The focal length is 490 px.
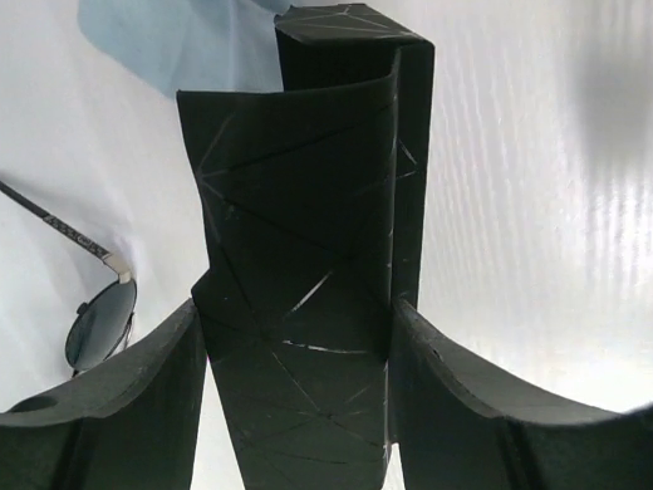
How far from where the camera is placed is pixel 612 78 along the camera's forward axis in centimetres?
18.8

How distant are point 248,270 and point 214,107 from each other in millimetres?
40

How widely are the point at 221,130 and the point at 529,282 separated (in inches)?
6.97

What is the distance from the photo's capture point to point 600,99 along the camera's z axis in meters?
0.192

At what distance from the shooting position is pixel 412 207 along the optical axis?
0.458 ft

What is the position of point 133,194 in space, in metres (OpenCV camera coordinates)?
(-0.103, -0.027, 0.256)

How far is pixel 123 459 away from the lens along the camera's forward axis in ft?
0.233

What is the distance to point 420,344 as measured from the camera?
0.354 ft

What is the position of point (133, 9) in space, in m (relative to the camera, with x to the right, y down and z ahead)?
(-0.084, -0.103, 0.209)

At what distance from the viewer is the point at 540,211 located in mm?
214

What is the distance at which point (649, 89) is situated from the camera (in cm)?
18.7

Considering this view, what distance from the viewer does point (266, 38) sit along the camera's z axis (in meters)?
0.199

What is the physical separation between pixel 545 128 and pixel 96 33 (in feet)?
0.663

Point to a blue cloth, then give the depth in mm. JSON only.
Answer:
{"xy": [171, 9], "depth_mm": 205}

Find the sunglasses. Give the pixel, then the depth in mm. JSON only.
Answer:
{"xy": [102, 324], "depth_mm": 252}

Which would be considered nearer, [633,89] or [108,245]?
[633,89]

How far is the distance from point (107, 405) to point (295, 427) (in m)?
0.088

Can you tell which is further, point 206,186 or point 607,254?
point 607,254

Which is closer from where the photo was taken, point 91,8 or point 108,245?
point 91,8
